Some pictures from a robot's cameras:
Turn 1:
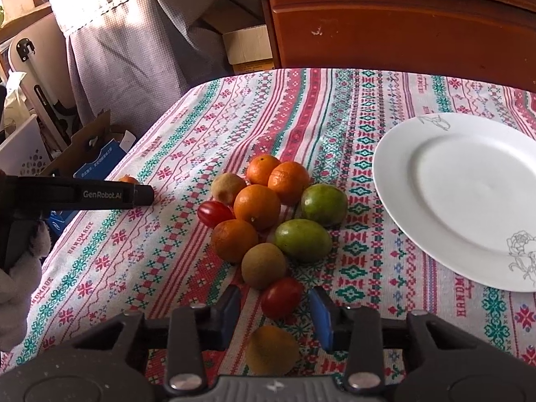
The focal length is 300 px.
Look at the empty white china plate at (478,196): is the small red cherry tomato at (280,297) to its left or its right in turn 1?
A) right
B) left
B)
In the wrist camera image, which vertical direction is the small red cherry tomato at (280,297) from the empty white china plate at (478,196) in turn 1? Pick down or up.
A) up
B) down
B)
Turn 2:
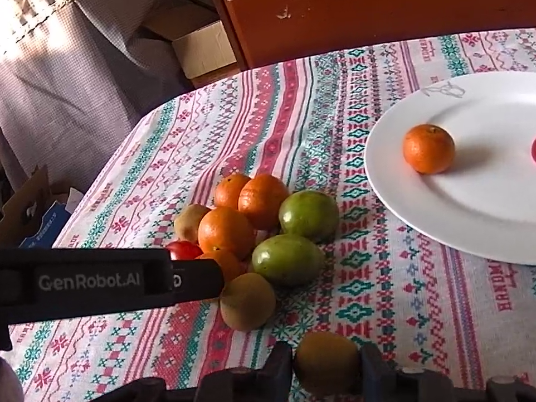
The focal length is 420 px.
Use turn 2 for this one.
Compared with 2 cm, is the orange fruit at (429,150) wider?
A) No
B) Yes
B)
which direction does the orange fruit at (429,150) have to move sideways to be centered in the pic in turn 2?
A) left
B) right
A)
